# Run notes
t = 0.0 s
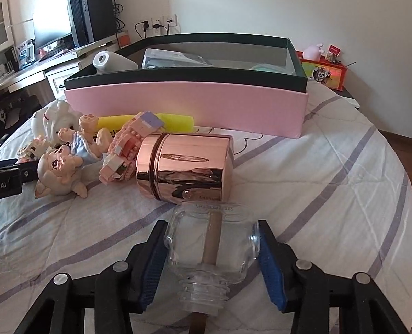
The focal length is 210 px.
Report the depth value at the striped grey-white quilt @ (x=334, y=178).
It's 14.2 cm away.
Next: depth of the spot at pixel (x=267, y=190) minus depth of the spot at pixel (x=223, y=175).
3.0 cm farther.
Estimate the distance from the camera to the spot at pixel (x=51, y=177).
Close to 13.3 cm.
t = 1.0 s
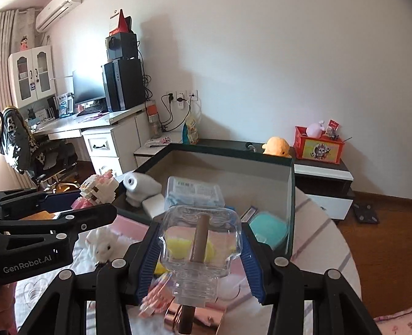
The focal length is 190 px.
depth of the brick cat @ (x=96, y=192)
It's roughly 14.5 cm from the lens.
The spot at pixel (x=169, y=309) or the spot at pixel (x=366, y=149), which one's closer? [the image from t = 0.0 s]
The spot at pixel (x=169, y=309) is nearer.
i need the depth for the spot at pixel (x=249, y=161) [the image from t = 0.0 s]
Approximately 16.1 cm.
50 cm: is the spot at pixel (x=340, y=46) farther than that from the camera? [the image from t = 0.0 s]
Yes.
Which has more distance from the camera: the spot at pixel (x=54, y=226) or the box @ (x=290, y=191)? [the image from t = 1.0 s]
The farther one is the box @ (x=290, y=191).
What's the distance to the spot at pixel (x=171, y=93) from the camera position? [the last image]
Roughly 139.1 cm.
